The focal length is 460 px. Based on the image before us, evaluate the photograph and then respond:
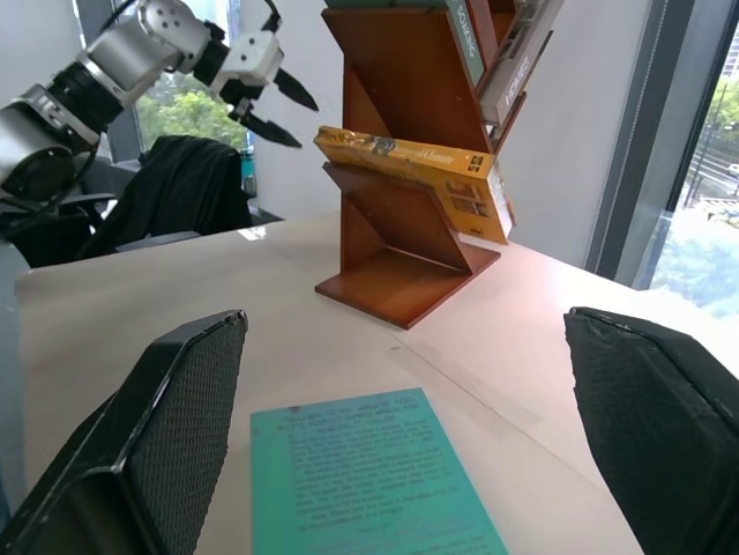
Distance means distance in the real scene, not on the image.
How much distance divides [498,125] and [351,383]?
1.197ft

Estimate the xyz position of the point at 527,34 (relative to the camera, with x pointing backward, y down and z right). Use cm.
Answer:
(-53.4, -29.0, 19.5)

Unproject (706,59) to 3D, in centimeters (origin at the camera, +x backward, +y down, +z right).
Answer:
(-85.2, -41.6, 65.0)

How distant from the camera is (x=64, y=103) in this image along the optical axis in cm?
40.3

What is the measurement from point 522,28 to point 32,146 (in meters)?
0.530

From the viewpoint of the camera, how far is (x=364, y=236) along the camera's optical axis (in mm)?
704

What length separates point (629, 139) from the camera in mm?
827

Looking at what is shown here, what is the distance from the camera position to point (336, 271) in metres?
0.698

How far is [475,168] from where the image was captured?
1.475 ft

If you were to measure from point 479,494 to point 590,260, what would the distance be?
680mm

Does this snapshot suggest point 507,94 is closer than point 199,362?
No

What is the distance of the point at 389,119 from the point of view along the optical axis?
646 mm

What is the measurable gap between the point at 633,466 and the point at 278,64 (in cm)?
48.4

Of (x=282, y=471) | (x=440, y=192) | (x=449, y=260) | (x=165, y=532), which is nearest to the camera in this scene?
(x=165, y=532)

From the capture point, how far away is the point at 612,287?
67.7cm

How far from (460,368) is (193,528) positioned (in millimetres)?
445

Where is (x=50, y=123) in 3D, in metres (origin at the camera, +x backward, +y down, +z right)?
(-0.398, -0.138, -0.276)

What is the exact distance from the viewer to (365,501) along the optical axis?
0.327 metres

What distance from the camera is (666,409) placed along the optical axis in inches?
2.66

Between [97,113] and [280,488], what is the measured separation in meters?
0.369

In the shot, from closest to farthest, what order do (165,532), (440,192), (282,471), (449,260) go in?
(165,532), (282,471), (440,192), (449,260)

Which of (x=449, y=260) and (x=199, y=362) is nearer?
(x=199, y=362)

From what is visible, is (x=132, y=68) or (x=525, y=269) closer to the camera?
(x=132, y=68)
